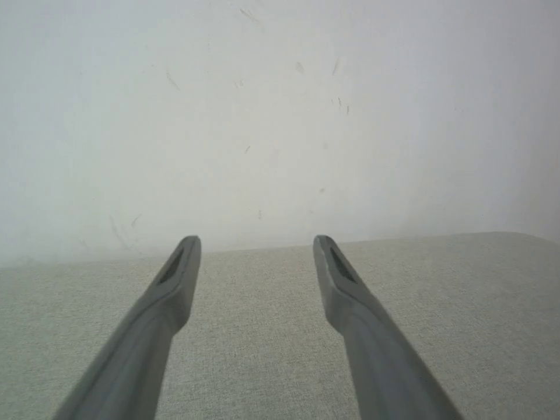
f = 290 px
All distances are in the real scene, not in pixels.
Q: Please determine how far apart the spot at [494, 289] and the spot at [375, 79] are. Roughly is fine.
A: approx 367 millimeters
Q: What's the camera's distance to the spot at [358, 323]? Roughly is fine.
A: It's roughly 70 millimeters from the lens.
Q: When you look at this photo, can you tell me which of the two, the spot at [86, 402] or the spot at [375, 79], is positioned farther away from the camera that took it?
A: The spot at [375, 79] is more distant.
Q: Are the camera and the spot at [142, 65] more than 890 millimeters apart? True or false?
A: false
Q: From where the camera is, is the spot at [205, 195] the more distant one compared to the spot at [473, 200]? True or false?
A: false
Q: If I'm looking through this camera, how far away is the spot at [494, 289]? Roughly is fine.
A: Depth: 343 millimeters.
Q: What is the Euclidean distance between the spot at [473, 200] and the spot at [358, 323]? Roughly is fine.
A: The distance is about 764 millimeters.
Q: Please compute the straight-line distance between the spot at [86, 402] and the spot at [142, 65]. Roughly is fine.
A: Estimated: 451 millimeters.
